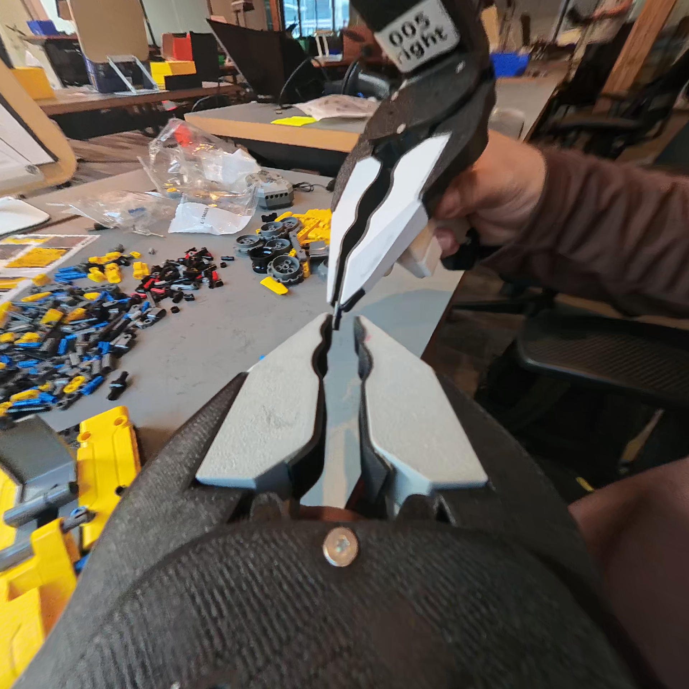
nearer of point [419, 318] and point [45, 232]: point [419, 318]
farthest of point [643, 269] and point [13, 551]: point [643, 269]
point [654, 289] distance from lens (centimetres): 22
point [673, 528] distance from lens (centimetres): 14
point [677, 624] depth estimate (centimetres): 11
